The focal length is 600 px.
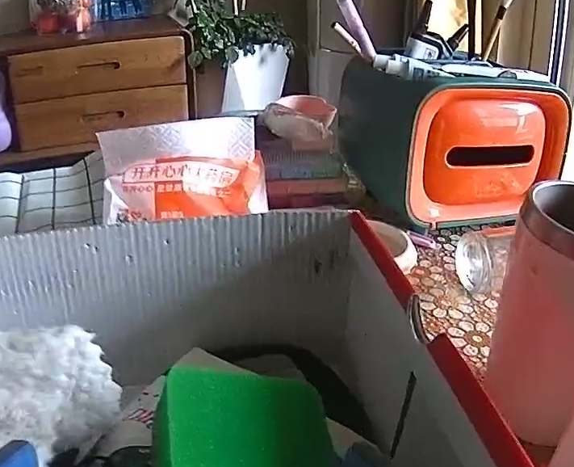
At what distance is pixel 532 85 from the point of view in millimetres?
477

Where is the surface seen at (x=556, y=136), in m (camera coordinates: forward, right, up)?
(0.506, 0.247, 0.092)

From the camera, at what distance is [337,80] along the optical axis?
1740 millimetres

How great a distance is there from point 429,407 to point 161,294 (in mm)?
156

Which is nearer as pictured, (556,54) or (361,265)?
(361,265)

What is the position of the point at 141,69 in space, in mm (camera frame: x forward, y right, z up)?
(1582, -385, 457)

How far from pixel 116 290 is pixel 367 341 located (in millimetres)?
133

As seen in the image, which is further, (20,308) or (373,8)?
(373,8)

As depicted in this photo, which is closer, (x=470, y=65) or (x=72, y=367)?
(x=72, y=367)

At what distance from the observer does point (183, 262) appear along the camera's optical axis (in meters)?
0.310

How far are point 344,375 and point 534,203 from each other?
14.1 cm

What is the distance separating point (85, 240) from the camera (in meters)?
0.293

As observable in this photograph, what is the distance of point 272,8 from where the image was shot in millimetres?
1773

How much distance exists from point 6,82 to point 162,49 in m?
0.441

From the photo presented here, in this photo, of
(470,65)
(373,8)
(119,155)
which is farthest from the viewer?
(373,8)

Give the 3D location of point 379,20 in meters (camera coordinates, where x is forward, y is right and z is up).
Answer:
(1.619, 0.271, 0.601)

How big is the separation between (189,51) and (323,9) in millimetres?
412

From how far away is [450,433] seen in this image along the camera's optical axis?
0.670 ft

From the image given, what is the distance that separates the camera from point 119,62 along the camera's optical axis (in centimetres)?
155.4

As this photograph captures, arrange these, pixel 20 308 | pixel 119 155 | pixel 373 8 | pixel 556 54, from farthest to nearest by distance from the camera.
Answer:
1. pixel 373 8
2. pixel 556 54
3. pixel 119 155
4. pixel 20 308

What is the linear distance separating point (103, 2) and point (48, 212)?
1424mm

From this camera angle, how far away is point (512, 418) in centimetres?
30.5

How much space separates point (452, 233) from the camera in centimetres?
51.4
